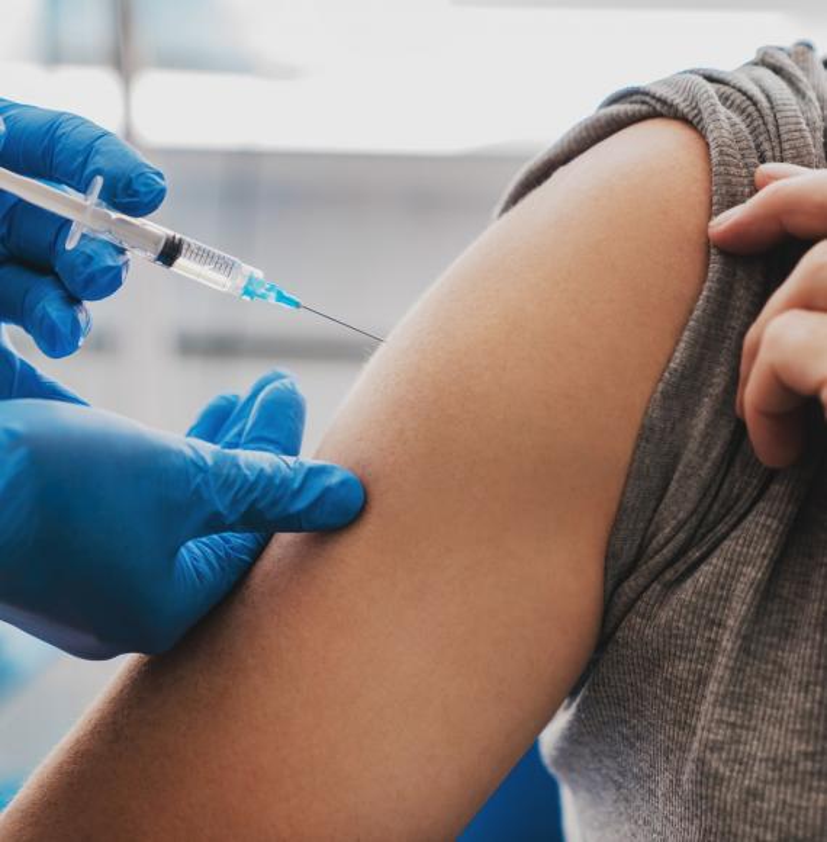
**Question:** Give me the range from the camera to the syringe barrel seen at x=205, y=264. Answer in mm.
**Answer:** 403

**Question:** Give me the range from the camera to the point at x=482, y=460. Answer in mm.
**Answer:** 345

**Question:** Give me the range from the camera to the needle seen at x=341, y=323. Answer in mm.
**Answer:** 395

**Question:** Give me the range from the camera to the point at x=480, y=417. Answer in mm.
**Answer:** 347

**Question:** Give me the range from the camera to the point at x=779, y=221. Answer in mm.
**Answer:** 332

